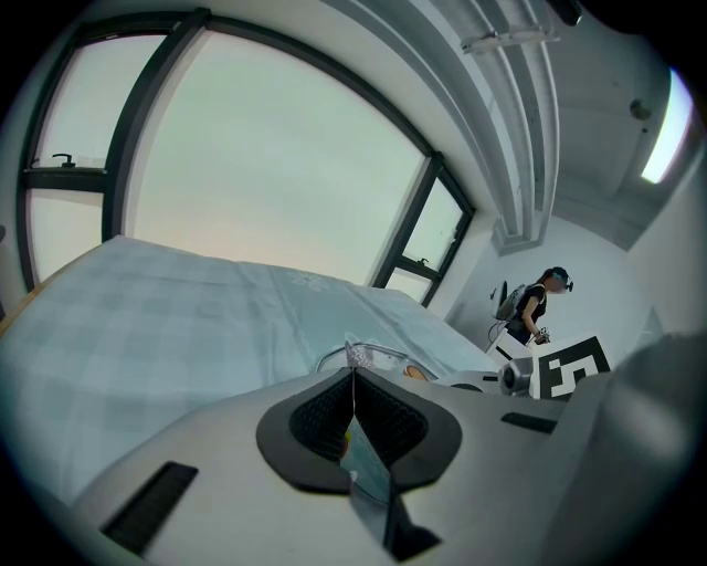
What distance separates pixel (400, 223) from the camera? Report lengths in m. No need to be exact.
Somewhere near 1.19 meters.
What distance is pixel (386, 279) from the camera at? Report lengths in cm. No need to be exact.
The depth is 132 centimeters.
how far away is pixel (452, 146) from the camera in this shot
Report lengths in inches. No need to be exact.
Roughly 33 inches.
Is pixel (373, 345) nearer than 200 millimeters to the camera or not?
no
